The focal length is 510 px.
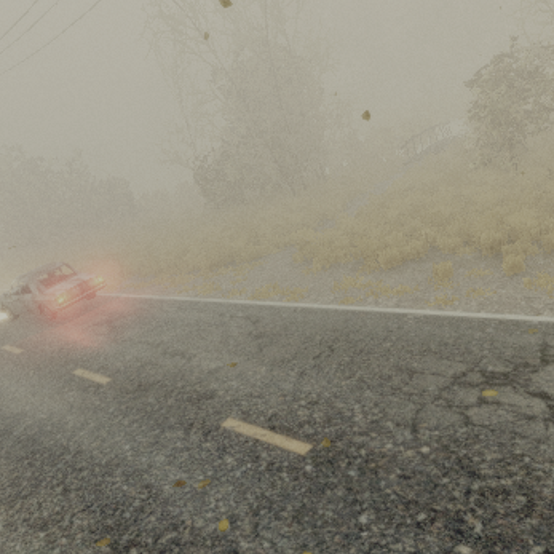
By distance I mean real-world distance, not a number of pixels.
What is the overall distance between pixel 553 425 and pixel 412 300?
14.6ft

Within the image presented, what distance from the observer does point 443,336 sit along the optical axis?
23.9ft

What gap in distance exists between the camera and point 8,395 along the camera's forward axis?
33.1 feet

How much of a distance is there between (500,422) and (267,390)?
3.11 m

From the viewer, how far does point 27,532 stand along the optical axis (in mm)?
5688

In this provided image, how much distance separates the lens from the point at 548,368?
19.2ft

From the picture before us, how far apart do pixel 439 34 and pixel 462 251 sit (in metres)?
33.0

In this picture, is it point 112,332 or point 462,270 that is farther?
point 112,332

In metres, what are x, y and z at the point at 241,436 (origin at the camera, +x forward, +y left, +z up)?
(6.19, 0.44, -2.00)

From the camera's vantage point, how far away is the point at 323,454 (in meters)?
5.42

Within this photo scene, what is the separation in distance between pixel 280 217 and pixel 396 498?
50.2 feet

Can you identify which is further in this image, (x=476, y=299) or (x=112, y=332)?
(x=112, y=332)

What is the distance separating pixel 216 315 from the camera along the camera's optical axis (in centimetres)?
1110

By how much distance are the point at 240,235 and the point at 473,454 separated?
14.0 m

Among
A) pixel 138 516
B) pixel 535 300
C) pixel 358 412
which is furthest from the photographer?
pixel 535 300

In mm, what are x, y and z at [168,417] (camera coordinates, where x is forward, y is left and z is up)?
(7207, 1583, -2055)

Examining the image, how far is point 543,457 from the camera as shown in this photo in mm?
4536

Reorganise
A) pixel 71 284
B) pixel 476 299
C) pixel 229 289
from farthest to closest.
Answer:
pixel 71 284 > pixel 229 289 > pixel 476 299

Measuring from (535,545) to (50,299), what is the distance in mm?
13534

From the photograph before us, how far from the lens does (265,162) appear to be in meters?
23.5

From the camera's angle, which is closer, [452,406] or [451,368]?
[452,406]

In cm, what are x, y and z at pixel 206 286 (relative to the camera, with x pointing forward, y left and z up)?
(1362, 190, -30)

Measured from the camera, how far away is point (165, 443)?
21.6 feet
